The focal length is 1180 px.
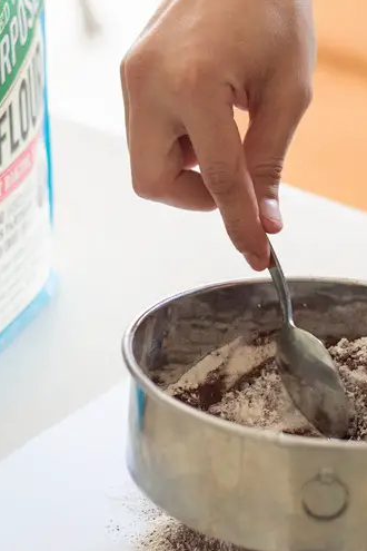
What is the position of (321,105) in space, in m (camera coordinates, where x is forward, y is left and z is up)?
(1.71, -0.20, 0.25)

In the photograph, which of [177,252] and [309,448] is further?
[177,252]

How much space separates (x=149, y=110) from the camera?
70 cm

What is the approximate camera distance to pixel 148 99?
2.28 ft

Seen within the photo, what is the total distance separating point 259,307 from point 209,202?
0.07 meters

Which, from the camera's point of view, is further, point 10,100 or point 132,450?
point 10,100

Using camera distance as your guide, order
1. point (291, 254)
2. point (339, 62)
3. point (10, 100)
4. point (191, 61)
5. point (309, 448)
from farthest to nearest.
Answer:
point (339, 62), point (291, 254), point (10, 100), point (191, 61), point (309, 448)

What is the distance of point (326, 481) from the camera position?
0.56 meters

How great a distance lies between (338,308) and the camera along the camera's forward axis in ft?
2.44

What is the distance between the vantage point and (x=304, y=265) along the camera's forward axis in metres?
0.99

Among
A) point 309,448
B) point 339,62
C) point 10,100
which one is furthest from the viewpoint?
point 339,62

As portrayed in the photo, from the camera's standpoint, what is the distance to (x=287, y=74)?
71 cm

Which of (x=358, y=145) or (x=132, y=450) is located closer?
(x=132, y=450)

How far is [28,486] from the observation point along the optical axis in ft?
2.40

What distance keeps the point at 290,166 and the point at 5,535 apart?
119 cm

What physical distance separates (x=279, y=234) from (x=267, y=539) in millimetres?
479

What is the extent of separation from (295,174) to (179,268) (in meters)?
0.84

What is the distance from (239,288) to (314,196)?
379mm

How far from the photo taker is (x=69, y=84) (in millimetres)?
2447

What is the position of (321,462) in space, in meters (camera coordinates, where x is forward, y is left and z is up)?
(0.56, -0.06, -0.09)

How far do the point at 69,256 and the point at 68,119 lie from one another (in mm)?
257

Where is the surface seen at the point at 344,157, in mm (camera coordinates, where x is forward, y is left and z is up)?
(1736, -238, 174)

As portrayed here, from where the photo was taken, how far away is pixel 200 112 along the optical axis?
676 millimetres
